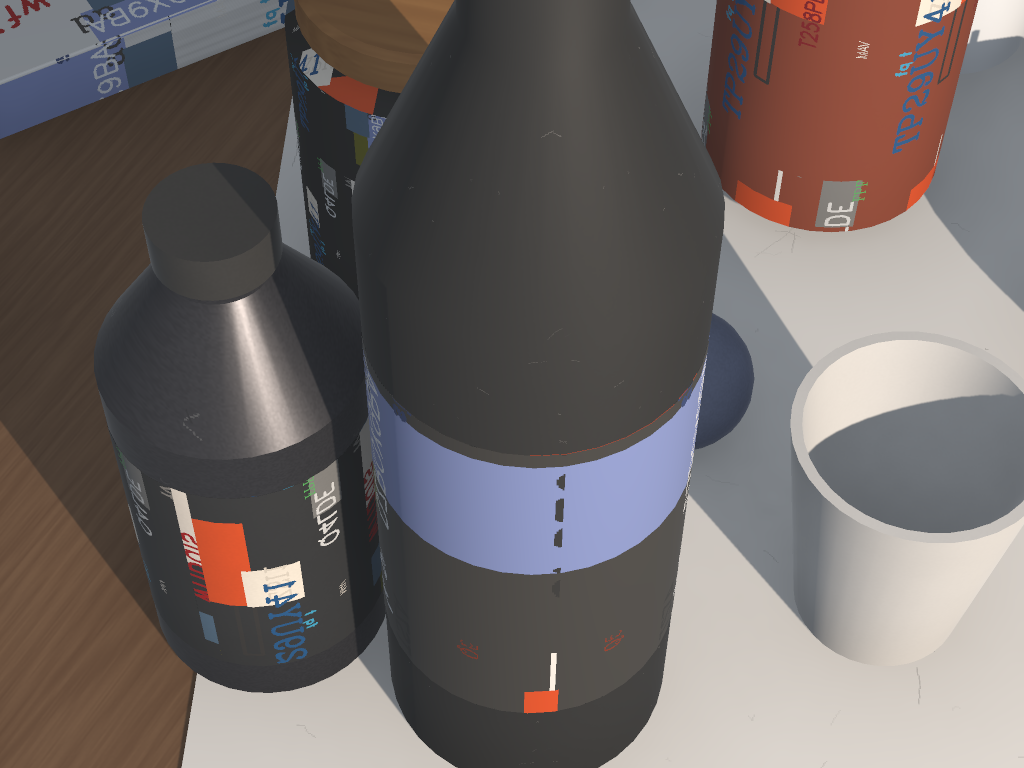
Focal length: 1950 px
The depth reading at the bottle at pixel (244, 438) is 18 in.
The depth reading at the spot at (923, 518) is 22 in.
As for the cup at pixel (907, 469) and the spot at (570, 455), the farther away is the cup at pixel (907, 469).
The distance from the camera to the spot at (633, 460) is 16 in.
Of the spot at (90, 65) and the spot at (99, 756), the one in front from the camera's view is the spot at (99, 756).
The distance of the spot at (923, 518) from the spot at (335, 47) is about 8 in.
